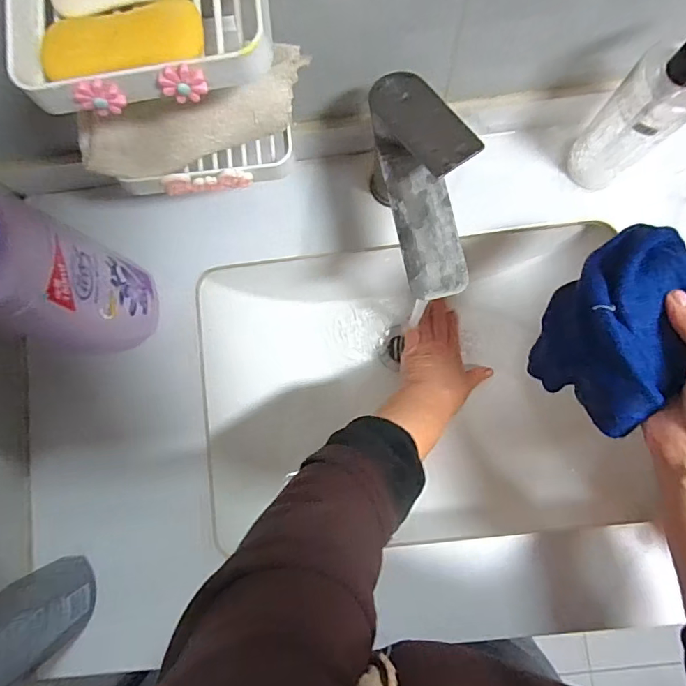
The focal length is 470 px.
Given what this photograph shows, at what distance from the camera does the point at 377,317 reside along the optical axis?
2.044ft

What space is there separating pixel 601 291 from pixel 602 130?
17.3 centimetres

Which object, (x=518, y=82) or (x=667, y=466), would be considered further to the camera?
(x=518, y=82)

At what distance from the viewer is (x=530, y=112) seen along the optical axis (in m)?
0.46

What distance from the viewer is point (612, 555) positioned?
1.424 feet

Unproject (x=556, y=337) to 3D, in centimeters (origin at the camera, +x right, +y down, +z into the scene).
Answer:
(16.6, -0.5, 36.4)

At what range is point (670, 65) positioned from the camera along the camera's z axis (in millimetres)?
338

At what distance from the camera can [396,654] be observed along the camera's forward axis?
10.70 inches

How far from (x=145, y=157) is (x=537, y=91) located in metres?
0.36

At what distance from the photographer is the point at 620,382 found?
0.32 meters

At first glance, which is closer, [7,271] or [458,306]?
[7,271]

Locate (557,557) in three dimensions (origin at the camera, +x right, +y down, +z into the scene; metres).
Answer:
(0.203, 0.203, 0.446)

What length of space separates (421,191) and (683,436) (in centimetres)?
24.5

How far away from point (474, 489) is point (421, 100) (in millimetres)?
409

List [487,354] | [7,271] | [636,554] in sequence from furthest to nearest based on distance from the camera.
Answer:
[487,354], [636,554], [7,271]

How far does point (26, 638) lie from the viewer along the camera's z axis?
36.9cm

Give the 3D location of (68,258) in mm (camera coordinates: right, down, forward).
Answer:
(-201, -62, 345)

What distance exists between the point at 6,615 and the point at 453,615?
1.211ft

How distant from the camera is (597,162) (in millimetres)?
432

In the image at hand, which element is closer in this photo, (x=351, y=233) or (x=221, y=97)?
(x=221, y=97)

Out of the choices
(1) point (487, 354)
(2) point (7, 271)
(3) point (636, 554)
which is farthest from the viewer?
(1) point (487, 354)

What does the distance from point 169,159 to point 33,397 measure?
1.022ft

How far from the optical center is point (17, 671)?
36.2cm
